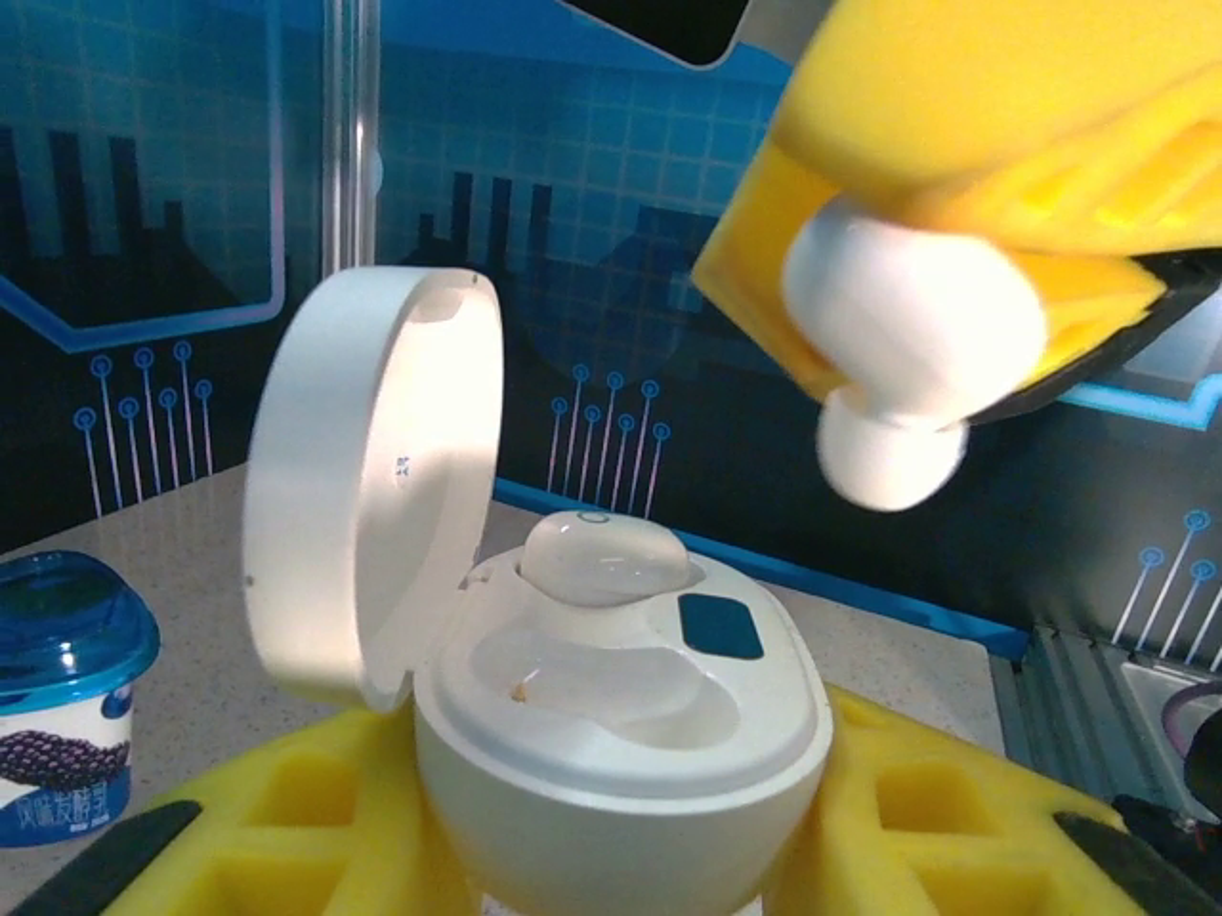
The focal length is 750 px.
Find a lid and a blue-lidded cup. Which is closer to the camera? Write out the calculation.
Lid: at (325, 586), depth ≈ 5.0 cm
Blue-lidded cup: at (79, 634), depth ≈ 31.9 cm
Comparison: 5.0 < 31.9
Closer: lid
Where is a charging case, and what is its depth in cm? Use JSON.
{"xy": [621, 754], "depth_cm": 5.6}
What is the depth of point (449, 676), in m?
0.064
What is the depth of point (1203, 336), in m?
0.547
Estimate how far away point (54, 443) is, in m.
0.562
